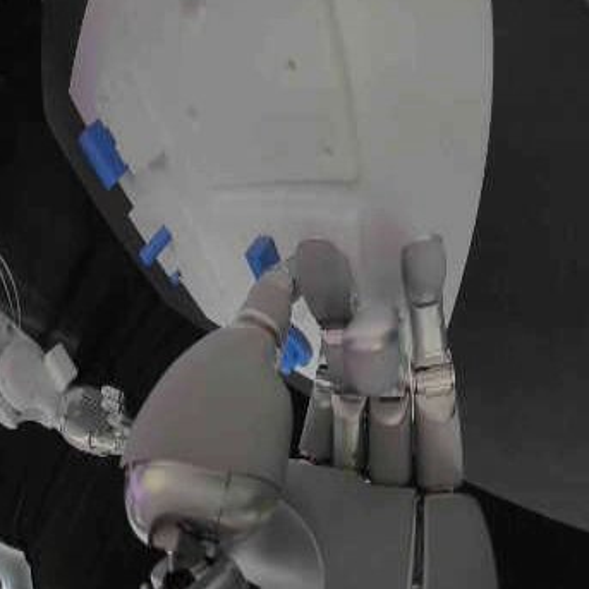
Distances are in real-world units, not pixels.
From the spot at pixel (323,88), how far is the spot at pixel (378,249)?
71 millimeters.
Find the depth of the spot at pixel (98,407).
270 millimeters.
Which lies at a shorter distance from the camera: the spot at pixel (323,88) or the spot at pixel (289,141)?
The spot at pixel (323,88).
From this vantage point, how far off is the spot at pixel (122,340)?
1073 millimeters.
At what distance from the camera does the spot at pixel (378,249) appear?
124 millimeters.
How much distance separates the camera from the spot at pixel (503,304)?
100 millimeters.
